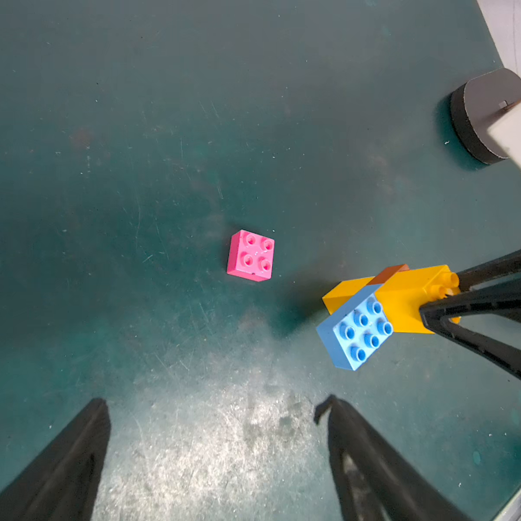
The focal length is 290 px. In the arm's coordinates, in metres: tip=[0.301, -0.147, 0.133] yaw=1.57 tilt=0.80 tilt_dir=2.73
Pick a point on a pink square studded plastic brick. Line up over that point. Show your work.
Pink square studded plastic brick: at (251, 254)
Going straight down, the gripper lands at: (154, 375)
Gap right in the image ≈ 0.069 m
Gap up in the image ≈ 0.082 m
Image right, in the arm's axes = (cos(yaw), sin(yaw)) = (cos(1.57), sin(1.57)) = (0.001, 1.000)
Image up, in the arm's axes = (-sin(yaw), cos(yaw)) = (-1.000, 0.001)
Move = gap right × image right + gap up × image up = 0.069 × (0.001, 1.000) + 0.082 × (-1.000, 0.001) = (-0.082, 0.069) m
Target = tip + move = (0.301, -0.147) + (-0.082, 0.069) = (0.219, -0.078) m
Length of the move = √((-0.082)² + 0.069²) = 0.107 m
Lined up before the move (within 0.02 m)? 0.107 ≥ 0.02, so no
